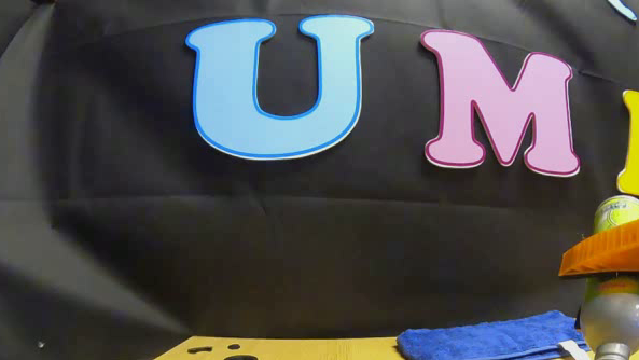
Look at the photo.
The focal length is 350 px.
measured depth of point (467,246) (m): 0.609
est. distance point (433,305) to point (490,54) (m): 0.601
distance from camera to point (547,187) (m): 0.617
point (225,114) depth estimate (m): 0.588
